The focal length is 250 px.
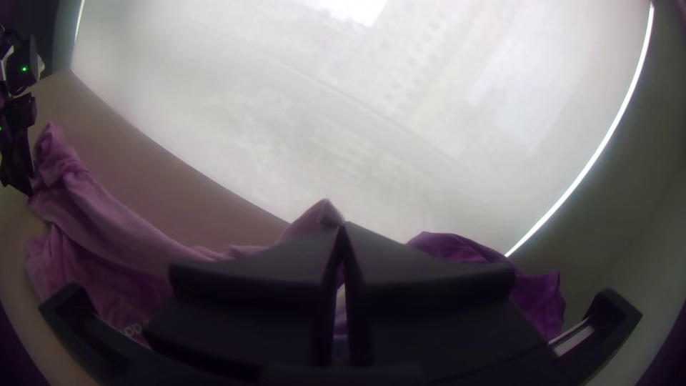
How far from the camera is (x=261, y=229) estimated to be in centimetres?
39.3

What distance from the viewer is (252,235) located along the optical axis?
37.5 cm

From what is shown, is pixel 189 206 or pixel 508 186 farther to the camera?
pixel 508 186

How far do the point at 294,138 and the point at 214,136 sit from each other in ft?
0.69

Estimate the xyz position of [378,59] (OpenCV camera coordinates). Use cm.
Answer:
(6.6, -19.8, 43.5)

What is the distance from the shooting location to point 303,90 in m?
0.48

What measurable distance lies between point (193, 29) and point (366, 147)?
0.49 meters

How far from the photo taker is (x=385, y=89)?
46.3 centimetres

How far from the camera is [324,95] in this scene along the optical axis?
0.48 meters

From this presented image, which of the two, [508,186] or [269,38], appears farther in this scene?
[508,186]

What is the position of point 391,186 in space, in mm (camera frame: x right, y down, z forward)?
(109, 52, 560)

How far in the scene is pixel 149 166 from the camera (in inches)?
13.69

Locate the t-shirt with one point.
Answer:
(114, 221)

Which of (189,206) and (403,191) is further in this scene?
(403,191)

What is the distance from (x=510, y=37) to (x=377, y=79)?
0.990 ft

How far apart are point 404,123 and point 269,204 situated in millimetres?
388

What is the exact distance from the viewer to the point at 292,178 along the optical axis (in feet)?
1.90

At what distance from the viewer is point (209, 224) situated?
345 mm
